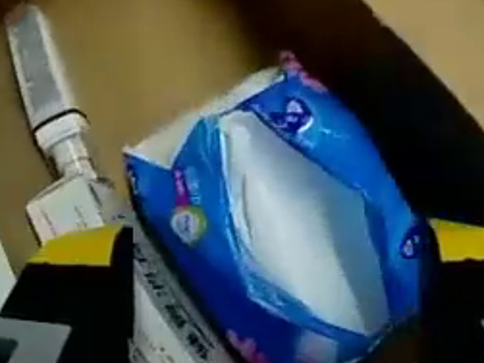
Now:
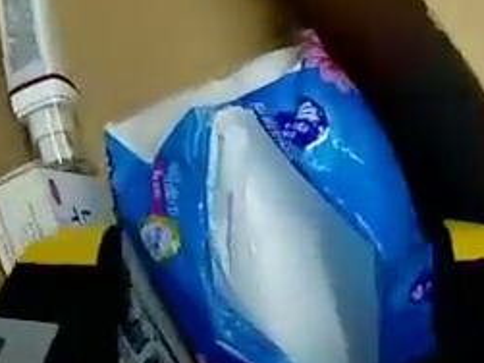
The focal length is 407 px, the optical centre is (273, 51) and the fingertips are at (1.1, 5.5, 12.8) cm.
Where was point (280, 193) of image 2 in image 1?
[282, 171]
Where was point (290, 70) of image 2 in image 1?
[275, 81]
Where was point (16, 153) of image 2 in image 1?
[44, 179]
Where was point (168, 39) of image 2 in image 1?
[165, 73]
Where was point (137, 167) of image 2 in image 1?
[158, 173]
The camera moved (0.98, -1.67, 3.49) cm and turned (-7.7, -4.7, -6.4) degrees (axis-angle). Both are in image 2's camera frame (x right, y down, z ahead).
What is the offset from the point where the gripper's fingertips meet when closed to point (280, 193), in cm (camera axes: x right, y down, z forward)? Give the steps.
In image 1: (282, 171)
Lens distortion: small
Without the rotation = (282, 171) rotated by (7.7, 4.7, 6.4) degrees = (305, 116)
Parallax in y = 116 − 193 = -77 px
Pixels from centre = 116 − 51 = 65 px
Depth = (focal length × move down − pixels from centre × move ahead) ÷ parallax = (407 × (-1.67) − 65 × 3.49) ÷ (-77) = (-679.69 − 226.85) ÷ (-77) = -906.54 ÷ (-77) = 11.8 cm
Right of the camera ≈ 0.2 cm
Down from the camera ≈ 4.3 cm
Offset = (right, down, depth) − fingertips = (0.2, 4.3, 11.8) − (1.1, 5.5, 12.8) = (-0.9, -1.2, -1.0) cm
Would closing now pinch that exact spot? maybe
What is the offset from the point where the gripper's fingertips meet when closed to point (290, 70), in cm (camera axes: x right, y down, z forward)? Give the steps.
In image 1: (275, 81)
Lens distortion: small
Without the rotation = (275, 81) rotated by (7.7, 4.7, 6.4) degrees = (308, 28)
Parallax in y = 28 − 70 = -42 px
Pixels from centre = 28 − 51 = -23 px
Depth = (focal length × move down − pixels from centre × move ahead) ÷ parallax = (407 × (-1.67) − (-23) × 3.49) ÷ (-42) = (-679.69 − (-80.27)) ÷ (-42) = -599.42 ÷ (-42) = 14.3 cm
Right of the camera = (x − centre x) × depth ÷ focal length = (290 − 273) × 14.3 ÷ 407 = 0.6 cm
Down from the camera = (y − centre y) × depth ÷ focal length = (70 − 51) × 14.3 ÷ 407 = 0.7 cm
Offset = (right, down, depth) − fingertips = (0.6, 0.7, 14.3) − (1.1, 5.5, 12.8) = (-0.5, -4.8, 1.5) cm
Would closing now pinch that exact spot? no
